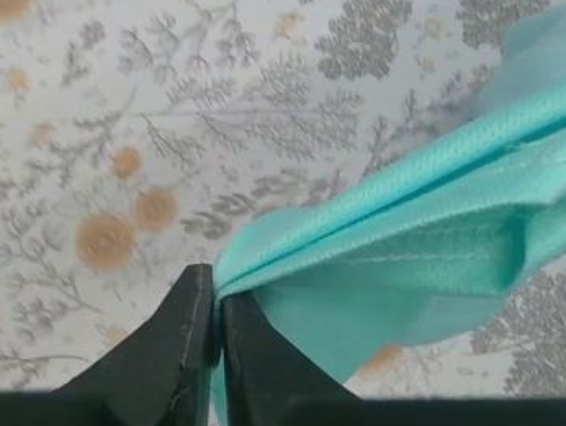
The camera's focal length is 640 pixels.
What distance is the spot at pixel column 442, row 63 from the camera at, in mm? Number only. 429
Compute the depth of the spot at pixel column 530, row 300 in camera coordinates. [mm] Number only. 401
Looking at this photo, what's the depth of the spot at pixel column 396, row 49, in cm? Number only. 43.3
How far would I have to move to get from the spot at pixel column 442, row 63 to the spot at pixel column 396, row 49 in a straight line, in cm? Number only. 3.1
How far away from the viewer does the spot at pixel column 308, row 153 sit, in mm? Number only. 424
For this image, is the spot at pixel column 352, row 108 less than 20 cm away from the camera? no
